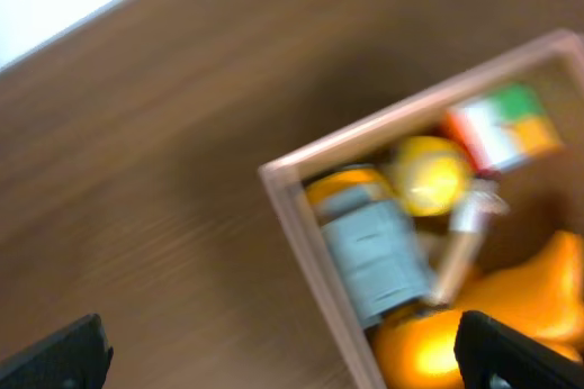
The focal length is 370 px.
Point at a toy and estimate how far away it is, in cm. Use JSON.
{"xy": [431, 168], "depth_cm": 24.1}
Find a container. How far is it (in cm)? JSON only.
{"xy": [575, 192], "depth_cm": 24.4}
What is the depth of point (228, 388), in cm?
28.8
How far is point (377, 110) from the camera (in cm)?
30.8
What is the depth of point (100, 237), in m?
0.311
